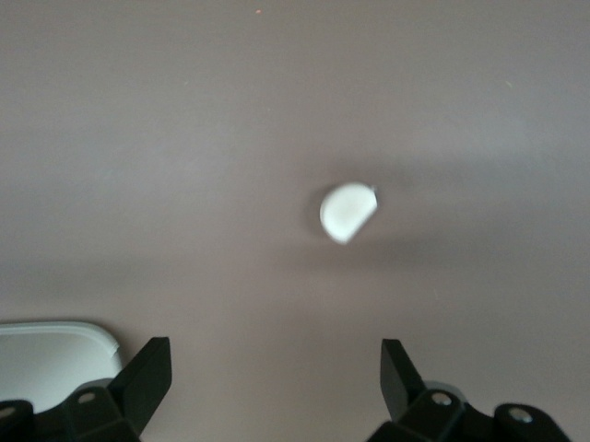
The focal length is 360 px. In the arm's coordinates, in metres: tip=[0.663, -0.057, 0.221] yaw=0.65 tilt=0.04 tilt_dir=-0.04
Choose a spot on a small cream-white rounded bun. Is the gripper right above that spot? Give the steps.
Small cream-white rounded bun: pixel (348, 206)
Where the gripper would land: (282, 256)
Offset right in the image ≈ 0.071 m
Offset up in the image ≈ 0.055 m
Image right, in the arm's axes = (cos(yaw), sin(yaw)) = (cos(0.65), sin(0.65)) = (0.796, 0.605)
Image up, in the arm's axes = (-sin(yaw), cos(yaw)) = (-0.605, 0.796)
Move = offset right × image right + offset up × image up = 0.071 × (0.796, 0.605) + 0.055 × (-0.605, 0.796) = (0.023, 0.087) m
Target = tip + move = (0.663, -0.057) + (0.023, 0.087) = (0.686, 0.030) m
Distance to move = √(0.023² + 0.087²) = 0.090 m
Lined up (within 0.02 m)? 0.090 ≥ 0.02, so no
